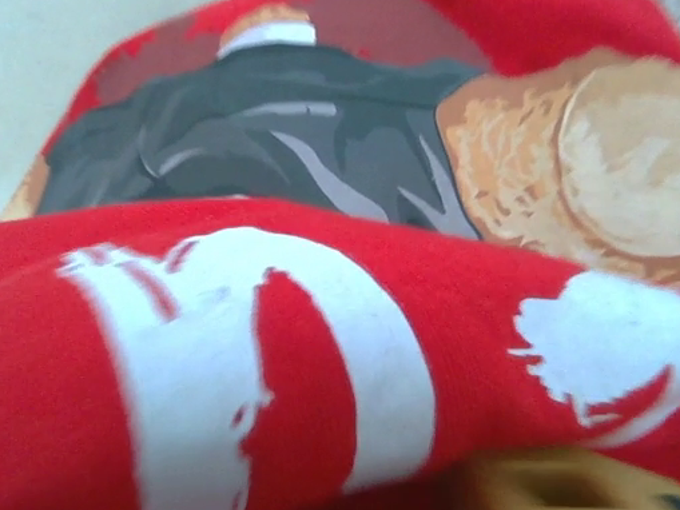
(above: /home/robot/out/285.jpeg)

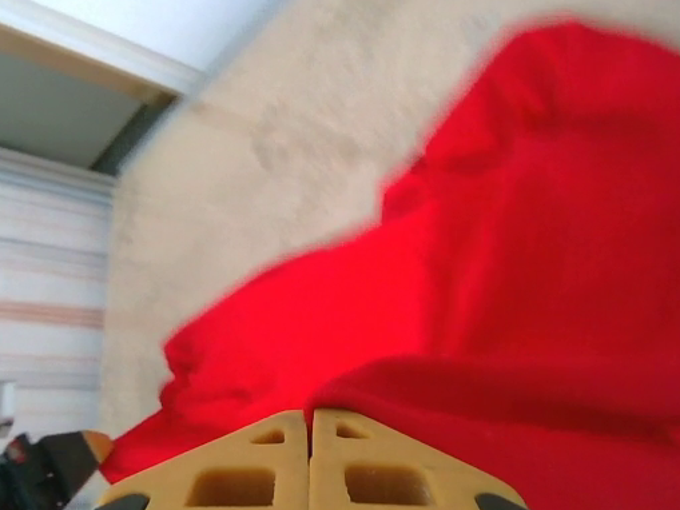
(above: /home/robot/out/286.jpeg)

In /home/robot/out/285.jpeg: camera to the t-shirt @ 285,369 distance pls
0.059 m.
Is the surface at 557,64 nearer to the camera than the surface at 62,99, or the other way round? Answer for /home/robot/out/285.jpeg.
The surface at 557,64.
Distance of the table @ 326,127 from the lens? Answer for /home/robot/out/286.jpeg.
0.481 m.
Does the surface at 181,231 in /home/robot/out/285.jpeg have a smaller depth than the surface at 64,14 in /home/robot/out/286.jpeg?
Yes.
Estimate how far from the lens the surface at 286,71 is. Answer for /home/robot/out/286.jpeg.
0.551 m.
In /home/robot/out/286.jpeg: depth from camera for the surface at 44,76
2.857 m.
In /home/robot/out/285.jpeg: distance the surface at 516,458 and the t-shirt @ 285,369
0.037 m.
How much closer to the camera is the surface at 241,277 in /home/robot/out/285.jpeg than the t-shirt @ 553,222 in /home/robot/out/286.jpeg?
0.208 m.
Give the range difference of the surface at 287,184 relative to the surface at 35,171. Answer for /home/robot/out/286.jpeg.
-0.365 m.
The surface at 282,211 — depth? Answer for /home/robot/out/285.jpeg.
0.080 m.
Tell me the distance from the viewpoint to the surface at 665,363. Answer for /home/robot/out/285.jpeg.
0.079 m.
